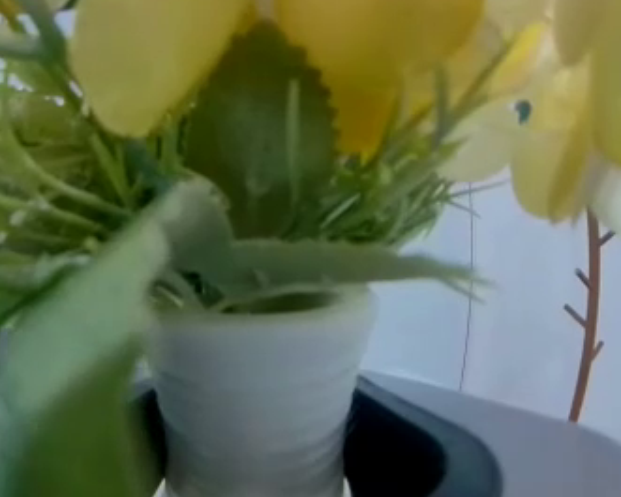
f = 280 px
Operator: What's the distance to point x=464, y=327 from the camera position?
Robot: Roughly 114.3 centimetres.
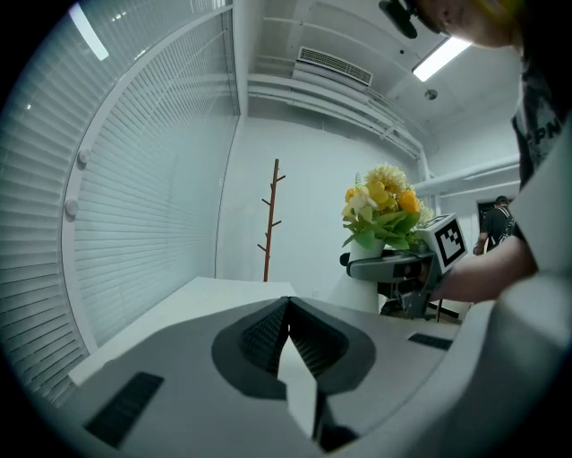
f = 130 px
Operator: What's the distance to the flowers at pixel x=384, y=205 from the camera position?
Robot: Roughly 16.2 centimetres.
